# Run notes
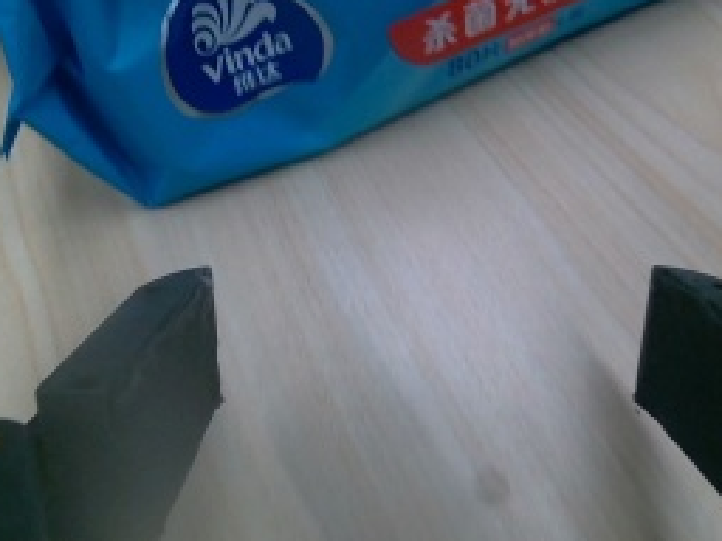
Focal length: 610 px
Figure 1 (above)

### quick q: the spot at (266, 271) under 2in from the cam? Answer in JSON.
{"value": false}

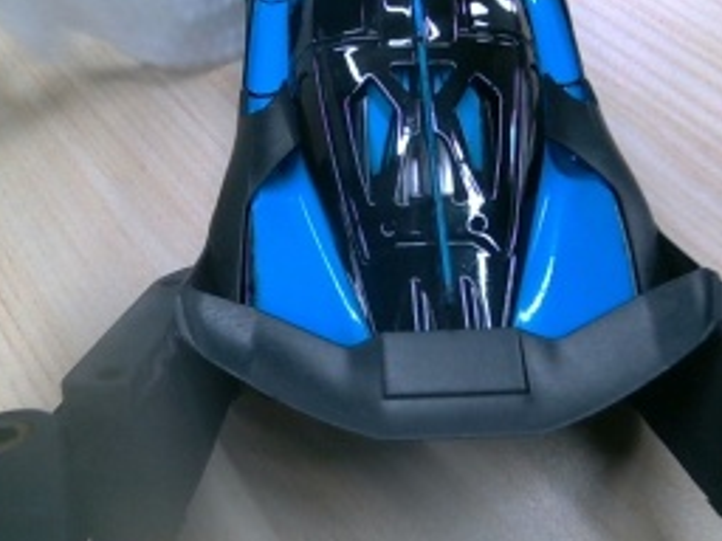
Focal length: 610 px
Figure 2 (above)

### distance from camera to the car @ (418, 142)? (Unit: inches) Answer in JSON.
{"value_in": 4}

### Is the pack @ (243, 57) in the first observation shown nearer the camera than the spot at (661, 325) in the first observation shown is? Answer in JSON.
{"value": false}

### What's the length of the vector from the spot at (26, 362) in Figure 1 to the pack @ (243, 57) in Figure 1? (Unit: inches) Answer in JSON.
{"value_in": 3}

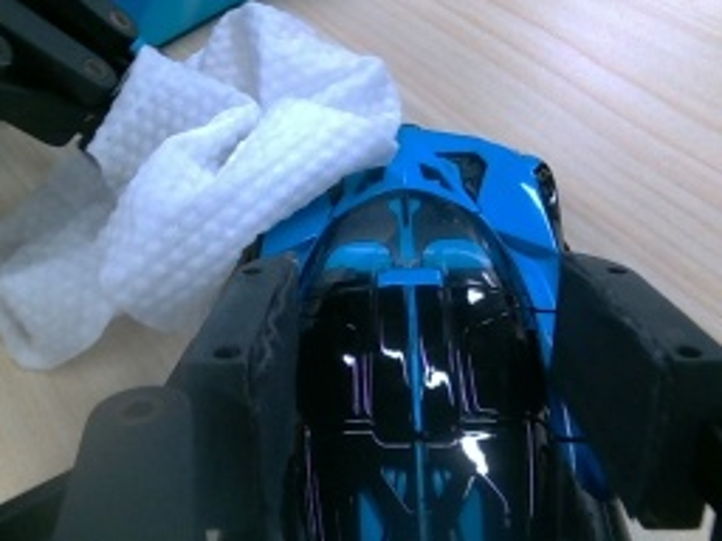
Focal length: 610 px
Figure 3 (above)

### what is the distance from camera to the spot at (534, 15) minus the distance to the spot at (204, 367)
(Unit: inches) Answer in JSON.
{"value_in": 6}

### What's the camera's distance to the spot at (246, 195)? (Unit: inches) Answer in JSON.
{"value_in": 5}

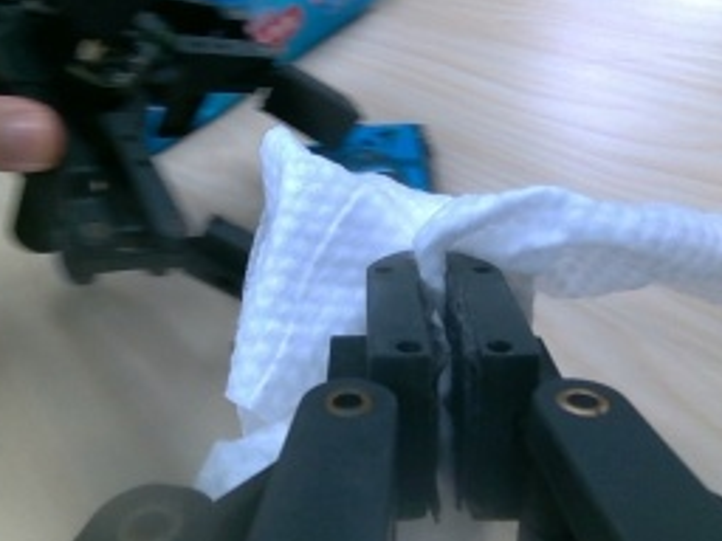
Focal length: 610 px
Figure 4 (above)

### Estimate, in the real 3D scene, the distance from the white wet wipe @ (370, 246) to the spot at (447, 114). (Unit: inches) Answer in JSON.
{"value_in": 8}

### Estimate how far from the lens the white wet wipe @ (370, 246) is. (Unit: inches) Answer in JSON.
{"value_in": 4}

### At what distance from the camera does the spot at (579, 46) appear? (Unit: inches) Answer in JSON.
{"value_in": 12}

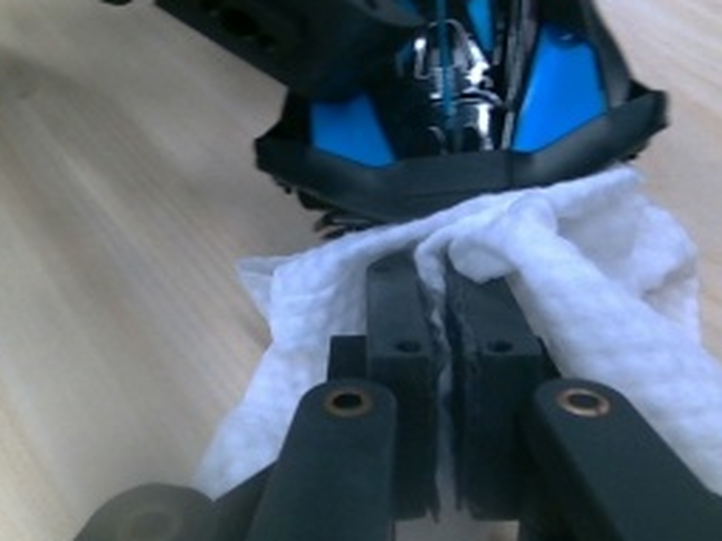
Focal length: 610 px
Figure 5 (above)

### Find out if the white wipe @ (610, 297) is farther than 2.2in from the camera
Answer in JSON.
{"value": true}

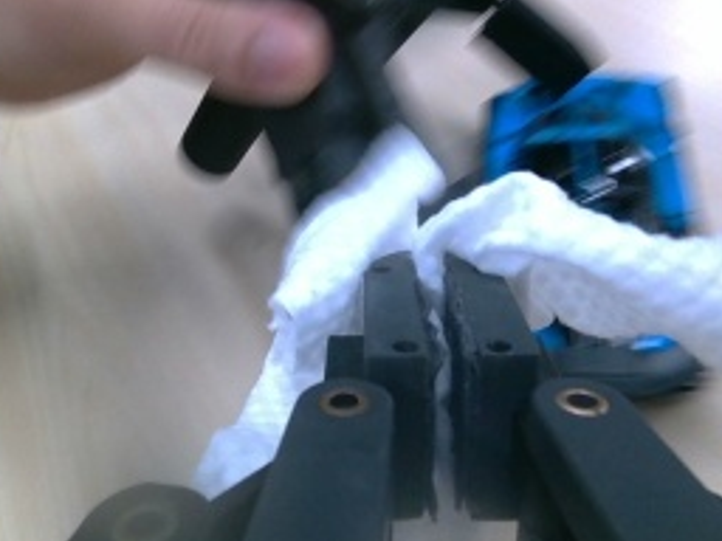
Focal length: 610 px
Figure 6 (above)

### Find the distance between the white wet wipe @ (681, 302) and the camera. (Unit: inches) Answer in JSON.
{"value_in": 4}

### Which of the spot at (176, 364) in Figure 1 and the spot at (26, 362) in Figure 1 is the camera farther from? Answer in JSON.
{"value": "spot at (26, 362) in Figure 1"}

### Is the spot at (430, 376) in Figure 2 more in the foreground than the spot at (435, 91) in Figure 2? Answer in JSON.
{"value": true}

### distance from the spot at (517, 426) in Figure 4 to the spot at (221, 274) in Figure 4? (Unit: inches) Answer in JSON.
{"value_in": 5}

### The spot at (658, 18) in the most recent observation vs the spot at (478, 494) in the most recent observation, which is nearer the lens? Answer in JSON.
{"value": "spot at (478, 494) in the most recent observation"}

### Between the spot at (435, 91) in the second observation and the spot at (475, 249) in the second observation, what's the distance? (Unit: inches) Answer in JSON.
{"value_in": 1}

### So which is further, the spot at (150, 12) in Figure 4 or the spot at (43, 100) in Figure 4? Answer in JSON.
{"value": "spot at (150, 12) in Figure 4"}

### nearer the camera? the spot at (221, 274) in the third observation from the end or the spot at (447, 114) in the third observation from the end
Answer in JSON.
{"value": "spot at (221, 274) in the third observation from the end"}

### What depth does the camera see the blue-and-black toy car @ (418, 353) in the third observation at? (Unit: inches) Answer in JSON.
{"value_in": 4}

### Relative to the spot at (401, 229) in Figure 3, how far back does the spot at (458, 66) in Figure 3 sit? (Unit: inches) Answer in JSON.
{"value_in": 3}

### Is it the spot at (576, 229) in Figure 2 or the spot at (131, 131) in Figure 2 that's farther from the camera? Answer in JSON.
{"value": "spot at (131, 131) in Figure 2"}

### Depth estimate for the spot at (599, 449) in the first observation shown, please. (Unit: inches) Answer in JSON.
{"value_in": 4}

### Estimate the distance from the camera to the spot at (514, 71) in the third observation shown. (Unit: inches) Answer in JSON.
{"value_in": 8}

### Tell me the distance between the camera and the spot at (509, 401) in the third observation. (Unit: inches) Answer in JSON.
{"value_in": 4}

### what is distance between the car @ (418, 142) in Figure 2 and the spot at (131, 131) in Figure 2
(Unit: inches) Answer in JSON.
{"value_in": 3}

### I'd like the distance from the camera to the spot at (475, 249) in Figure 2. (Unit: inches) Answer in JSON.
{"value_in": 3}

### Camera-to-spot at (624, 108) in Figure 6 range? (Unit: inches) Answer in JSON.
{"value_in": 8}

